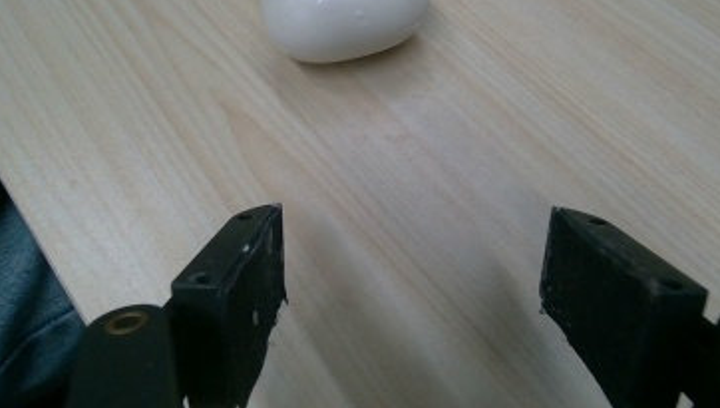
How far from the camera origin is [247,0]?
0.156 m

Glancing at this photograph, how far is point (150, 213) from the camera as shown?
0.132 meters

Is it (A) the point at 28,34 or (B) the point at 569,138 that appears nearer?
(B) the point at 569,138

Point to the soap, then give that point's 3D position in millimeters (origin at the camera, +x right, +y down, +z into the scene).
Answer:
[345, 2], at (-4, -57, 122)

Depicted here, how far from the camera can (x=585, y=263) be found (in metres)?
0.078

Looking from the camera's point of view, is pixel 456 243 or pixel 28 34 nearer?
pixel 456 243

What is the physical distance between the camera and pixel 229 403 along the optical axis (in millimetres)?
69

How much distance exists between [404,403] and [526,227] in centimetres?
5.9

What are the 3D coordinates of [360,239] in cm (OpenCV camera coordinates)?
(0.0, 1.0, 12.6)

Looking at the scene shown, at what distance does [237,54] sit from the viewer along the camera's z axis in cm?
14.9

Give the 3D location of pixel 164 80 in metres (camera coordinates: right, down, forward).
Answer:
(-0.066, -0.042, 0.147)

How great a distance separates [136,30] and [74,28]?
23 millimetres

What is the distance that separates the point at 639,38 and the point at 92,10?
0.640 feet

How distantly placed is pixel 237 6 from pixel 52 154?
0.259 feet

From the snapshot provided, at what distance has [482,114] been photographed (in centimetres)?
13.8

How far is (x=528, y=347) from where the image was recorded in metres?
0.115

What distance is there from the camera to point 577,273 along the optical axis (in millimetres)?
81

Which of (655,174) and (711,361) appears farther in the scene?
(655,174)
